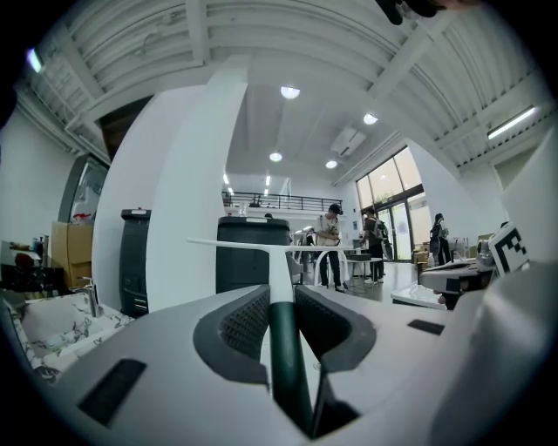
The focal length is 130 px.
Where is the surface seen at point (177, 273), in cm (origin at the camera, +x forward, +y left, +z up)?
(37.1, 35.6, -18.1)

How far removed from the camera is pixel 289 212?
6085 millimetres

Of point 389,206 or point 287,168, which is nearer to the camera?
point 389,206

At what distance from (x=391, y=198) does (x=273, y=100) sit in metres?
5.58

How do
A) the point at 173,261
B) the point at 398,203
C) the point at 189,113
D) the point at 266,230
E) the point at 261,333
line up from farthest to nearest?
1. the point at 398,203
2. the point at 266,230
3. the point at 189,113
4. the point at 173,261
5. the point at 261,333

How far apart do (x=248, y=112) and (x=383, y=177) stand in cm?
585.8

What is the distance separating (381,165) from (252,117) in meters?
5.59

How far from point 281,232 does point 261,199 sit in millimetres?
5400

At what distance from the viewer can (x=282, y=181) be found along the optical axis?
20.366 ft

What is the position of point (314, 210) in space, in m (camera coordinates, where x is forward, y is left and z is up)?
(6.284, -1.638, 0.562)

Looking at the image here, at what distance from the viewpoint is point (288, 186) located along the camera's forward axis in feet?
20.44

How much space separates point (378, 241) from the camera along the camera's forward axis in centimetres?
237.7

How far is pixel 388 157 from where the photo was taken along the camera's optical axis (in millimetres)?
4228

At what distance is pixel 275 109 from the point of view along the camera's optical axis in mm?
3568

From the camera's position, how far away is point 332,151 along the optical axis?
16.762 feet

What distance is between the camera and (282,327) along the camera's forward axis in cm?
8.1

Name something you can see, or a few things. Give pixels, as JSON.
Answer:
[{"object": "dark green handle", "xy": [285, 357]}, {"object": "long white blade", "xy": [261, 246]}]

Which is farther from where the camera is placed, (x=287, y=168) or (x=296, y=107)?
(x=287, y=168)
